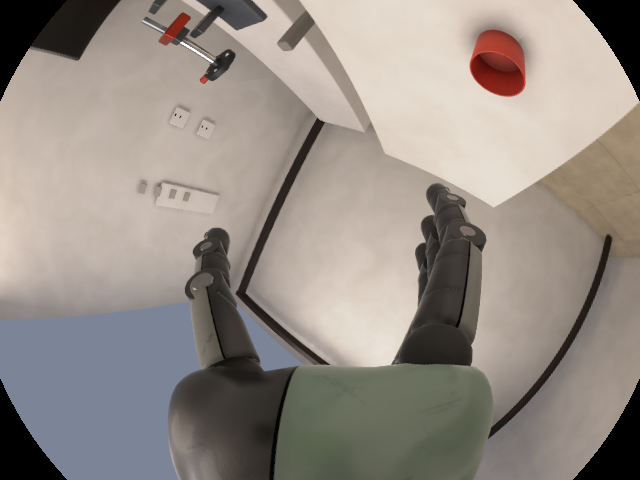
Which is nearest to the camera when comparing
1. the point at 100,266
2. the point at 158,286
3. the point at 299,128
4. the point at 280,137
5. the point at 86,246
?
the point at 86,246

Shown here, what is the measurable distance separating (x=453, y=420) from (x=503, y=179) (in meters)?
0.803

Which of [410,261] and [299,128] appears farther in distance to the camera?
[299,128]

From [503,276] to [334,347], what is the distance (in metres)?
1.748

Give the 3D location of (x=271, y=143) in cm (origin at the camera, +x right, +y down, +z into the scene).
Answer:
(-51.3, -102.0, 202.1)

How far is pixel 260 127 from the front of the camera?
5.888ft

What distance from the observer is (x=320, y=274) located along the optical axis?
2.052 metres

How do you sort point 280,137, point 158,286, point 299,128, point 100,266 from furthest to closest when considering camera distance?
point 299,128
point 280,137
point 158,286
point 100,266

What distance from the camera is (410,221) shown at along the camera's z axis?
169.4 centimetres

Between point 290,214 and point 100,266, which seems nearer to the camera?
point 100,266

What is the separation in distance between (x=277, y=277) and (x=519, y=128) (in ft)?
7.590

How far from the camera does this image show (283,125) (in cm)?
200.5

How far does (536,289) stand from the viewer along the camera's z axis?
1.110m

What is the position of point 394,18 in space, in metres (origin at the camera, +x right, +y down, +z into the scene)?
(0.132, -0.393, 0.205)

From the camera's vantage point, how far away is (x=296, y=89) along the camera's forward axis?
1.375 m

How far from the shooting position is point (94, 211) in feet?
2.832

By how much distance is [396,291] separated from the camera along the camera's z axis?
172.1 centimetres

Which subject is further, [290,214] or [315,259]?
[290,214]

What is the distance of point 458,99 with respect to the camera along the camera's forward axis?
33.3 cm

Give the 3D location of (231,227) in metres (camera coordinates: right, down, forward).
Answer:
(-0.974, -0.138, 2.171)

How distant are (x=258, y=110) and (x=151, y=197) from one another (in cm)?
122.5

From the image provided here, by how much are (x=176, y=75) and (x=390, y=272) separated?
233.3 cm

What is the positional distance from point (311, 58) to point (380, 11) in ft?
3.080
